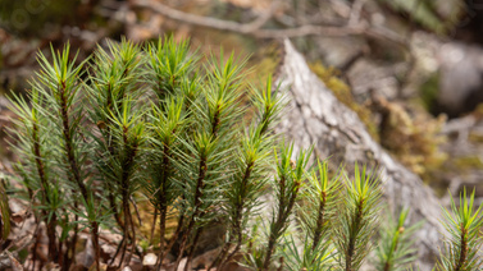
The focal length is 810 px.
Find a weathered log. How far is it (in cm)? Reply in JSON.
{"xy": [354, 147], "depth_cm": 39.1}
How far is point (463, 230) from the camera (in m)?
0.29
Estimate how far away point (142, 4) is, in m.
0.62
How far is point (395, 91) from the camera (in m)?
0.66
